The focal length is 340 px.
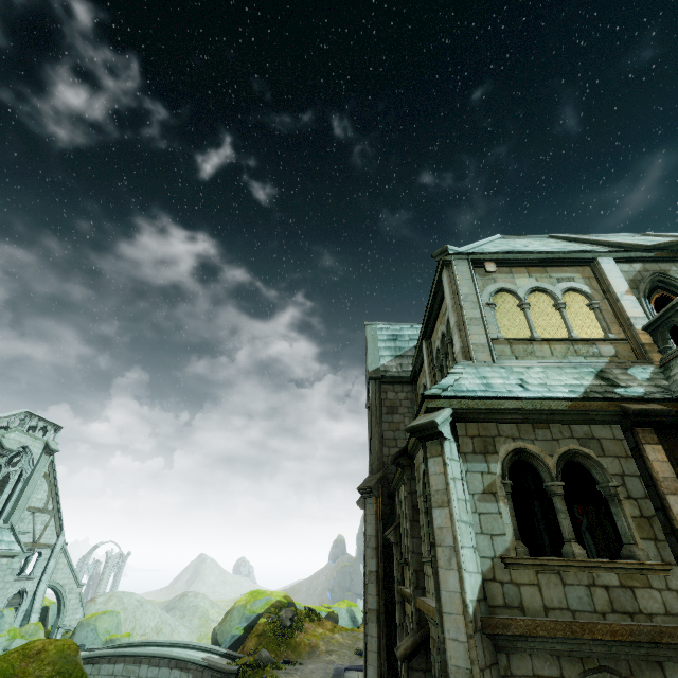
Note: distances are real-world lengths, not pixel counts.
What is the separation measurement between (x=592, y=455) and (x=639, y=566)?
177 centimetres

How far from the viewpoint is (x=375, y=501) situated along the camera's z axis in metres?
14.9

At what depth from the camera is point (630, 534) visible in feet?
19.0

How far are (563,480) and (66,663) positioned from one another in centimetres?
1792

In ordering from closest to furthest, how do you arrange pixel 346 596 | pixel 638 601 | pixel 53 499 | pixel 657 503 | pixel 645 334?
1. pixel 638 601
2. pixel 657 503
3. pixel 645 334
4. pixel 53 499
5. pixel 346 596

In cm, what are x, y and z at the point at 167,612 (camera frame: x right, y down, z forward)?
(-3075, 4923, 6094)

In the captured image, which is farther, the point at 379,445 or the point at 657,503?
the point at 379,445

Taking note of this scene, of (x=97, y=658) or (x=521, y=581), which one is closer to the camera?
(x=521, y=581)

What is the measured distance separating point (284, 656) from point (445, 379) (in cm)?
2662

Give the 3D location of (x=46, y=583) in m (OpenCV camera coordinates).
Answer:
(-23.63, 19.70, 27.34)

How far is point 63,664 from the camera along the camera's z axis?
36.8 feet

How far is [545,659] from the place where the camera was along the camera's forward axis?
4.96m

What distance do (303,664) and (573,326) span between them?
27.6 meters

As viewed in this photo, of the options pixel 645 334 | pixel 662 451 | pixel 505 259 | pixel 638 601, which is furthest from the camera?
pixel 505 259

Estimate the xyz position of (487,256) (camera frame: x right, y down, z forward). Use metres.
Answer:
(4.73, -2.61, 10.77)

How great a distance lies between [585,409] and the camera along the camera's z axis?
6.66 m

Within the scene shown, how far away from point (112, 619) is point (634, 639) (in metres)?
36.0

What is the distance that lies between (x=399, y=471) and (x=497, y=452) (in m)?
5.71

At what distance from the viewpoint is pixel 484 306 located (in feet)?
32.5

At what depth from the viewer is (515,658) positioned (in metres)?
4.98

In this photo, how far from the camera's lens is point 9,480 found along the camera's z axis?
2161 centimetres

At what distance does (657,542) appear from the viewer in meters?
5.67

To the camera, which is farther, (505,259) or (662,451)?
(505,259)
